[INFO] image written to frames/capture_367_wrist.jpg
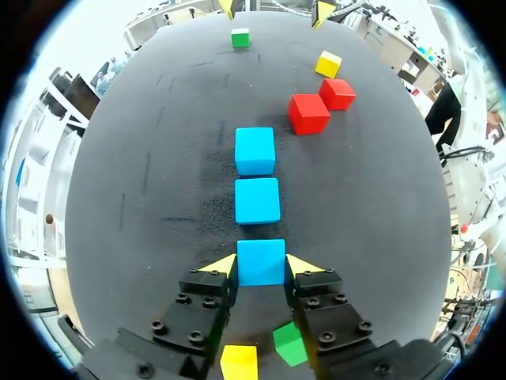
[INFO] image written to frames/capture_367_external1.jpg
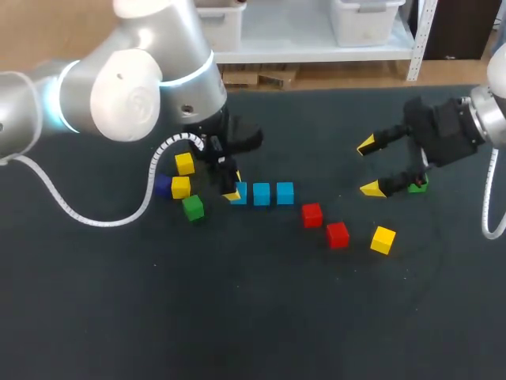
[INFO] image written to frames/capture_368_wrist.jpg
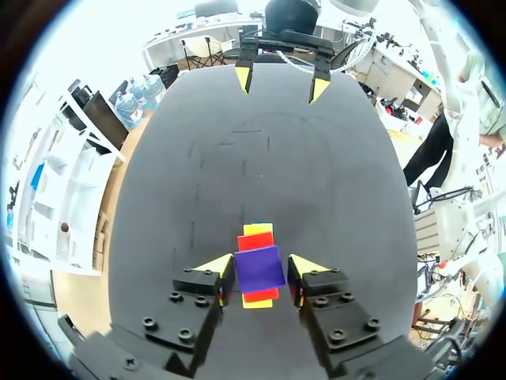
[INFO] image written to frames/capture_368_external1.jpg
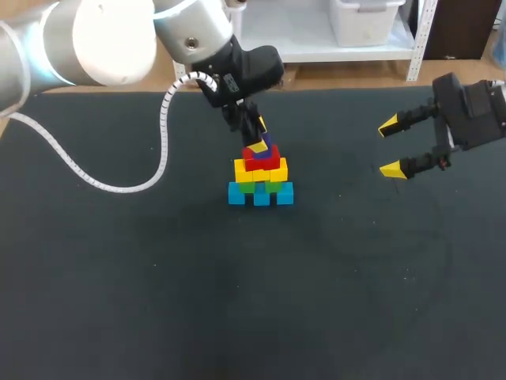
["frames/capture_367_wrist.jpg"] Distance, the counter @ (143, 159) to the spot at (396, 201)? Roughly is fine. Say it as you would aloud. two hundred ninety-nine millimetres
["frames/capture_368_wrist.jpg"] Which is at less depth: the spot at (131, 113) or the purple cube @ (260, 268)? the purple cube @ (260, 268)
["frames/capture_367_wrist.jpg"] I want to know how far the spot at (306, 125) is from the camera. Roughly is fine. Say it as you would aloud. one hundred forty-eight millimetres
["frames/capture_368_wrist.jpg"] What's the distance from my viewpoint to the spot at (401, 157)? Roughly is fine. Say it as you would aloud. one thousand two hundred fifty-seven millimetres
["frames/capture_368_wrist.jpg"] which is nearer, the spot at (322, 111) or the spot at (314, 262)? the spot at (314, 262)
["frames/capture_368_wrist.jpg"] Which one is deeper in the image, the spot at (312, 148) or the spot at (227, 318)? the spot at (312, 148)
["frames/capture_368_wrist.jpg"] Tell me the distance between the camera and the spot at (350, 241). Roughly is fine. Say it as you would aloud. two hundred fifty-one millimetres
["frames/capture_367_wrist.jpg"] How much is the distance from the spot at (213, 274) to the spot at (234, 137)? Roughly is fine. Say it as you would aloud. one hundred twenty-nine millimetres
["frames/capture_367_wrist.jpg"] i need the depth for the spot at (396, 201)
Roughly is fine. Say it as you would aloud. one hundred forty-nine millimetres
